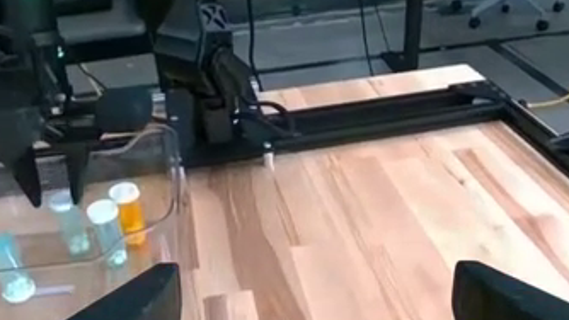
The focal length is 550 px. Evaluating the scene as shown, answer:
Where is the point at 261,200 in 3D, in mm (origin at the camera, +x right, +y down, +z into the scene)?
(-25, 44, 606)

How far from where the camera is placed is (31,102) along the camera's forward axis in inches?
16.14

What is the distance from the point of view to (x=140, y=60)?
100.3 centimetres

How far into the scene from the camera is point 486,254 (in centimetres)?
51.3

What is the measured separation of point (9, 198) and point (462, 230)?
18.39 inches

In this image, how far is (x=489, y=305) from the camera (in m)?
0.09

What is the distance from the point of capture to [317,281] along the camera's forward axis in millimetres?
493

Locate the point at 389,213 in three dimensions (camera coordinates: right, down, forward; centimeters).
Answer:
(10.9, 5.6, 57.5)

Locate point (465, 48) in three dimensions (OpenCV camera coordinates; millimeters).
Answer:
(1066, -653, 3299)

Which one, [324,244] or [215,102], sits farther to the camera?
[215,102]

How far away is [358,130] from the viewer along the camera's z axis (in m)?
0.70

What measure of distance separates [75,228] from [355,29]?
3189mm

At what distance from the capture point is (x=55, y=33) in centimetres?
41.9

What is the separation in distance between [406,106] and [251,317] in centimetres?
39.9

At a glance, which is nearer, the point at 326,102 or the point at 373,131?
the point at 373,131

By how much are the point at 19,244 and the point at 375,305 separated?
360 millimetres

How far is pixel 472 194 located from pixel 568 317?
0.54 metres

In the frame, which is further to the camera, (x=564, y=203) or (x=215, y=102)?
(x=215, y=102)

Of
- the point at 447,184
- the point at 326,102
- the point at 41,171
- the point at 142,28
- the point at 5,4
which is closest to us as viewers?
the point at 5,4

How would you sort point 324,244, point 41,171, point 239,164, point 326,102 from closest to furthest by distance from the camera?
point 41,171 → point 324,244 → point 239,164 → point 326,102

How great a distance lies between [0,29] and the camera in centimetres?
38.3

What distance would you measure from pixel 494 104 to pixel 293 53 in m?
2.59

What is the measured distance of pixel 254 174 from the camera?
2.135ft
